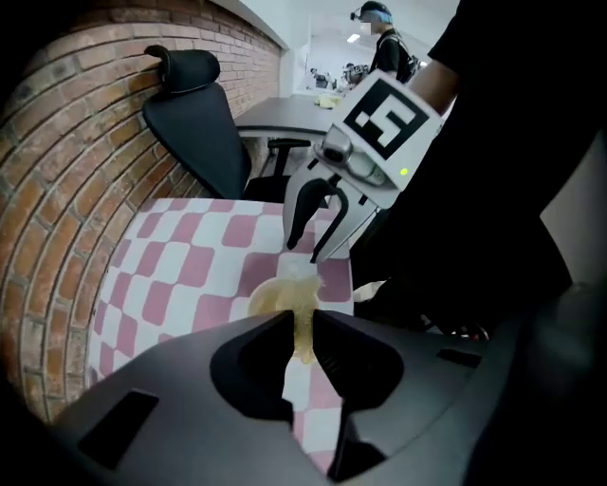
Which sits in front relative to the camera, the point near 302,327 or the spot at pixel 338,177?
Answer: the point near 302,327
How far away does the spot at pixel 345,289 sit from the point where this was shot? No need to be exact.
Answer: ~26 cm
farther from camera: the spot at pixel 218,160 or the spot at pixel 187,140?
Answer: the spot at pixel 218,160
how far apart the spot at pixel 220,187 and the spot at pixel 187,140
No need to be exact.
Answer: ~18 cm
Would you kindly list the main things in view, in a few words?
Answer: Chair, brick wall, desk, checkered surface, grippers, people.
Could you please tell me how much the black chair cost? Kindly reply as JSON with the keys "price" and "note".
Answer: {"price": null, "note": "I'm sorry, but the price of the chair can't be determined from the photo."}
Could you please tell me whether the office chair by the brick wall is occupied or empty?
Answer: The office chair is empty.
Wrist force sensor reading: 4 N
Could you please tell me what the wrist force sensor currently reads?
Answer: It reads 4 N.
